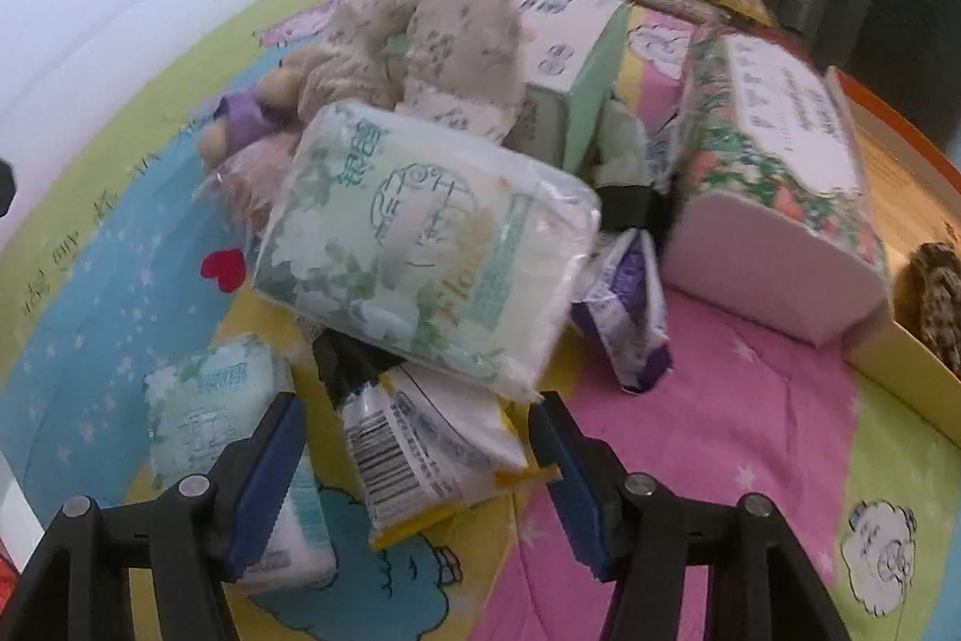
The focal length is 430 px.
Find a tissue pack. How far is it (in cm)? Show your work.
Location: (431, 244)
Edges: (283, 186), (570, 297)
Size in pixels = √((570 − 283)² + (297 − 186)²) = 308 px
Actual size ≈ 7.5 cm
Distance from the camera = focal length × actual size ÷ size in pixels = 430 × 7.5 ÷ 308 = 10.5 cm
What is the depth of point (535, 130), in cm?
12.5
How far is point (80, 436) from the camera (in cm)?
13.9
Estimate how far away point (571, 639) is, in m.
0.089
